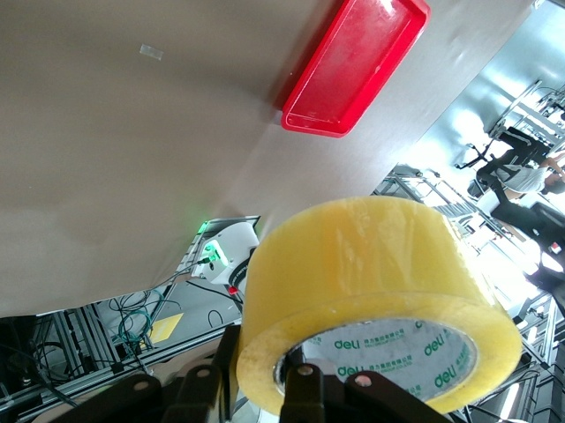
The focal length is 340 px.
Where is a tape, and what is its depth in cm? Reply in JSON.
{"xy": [371, 282], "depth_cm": 10.6}
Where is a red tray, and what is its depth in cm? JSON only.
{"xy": [357, 62], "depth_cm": 75.6}
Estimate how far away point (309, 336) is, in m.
0.117
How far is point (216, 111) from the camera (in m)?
0.626
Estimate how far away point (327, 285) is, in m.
0.110
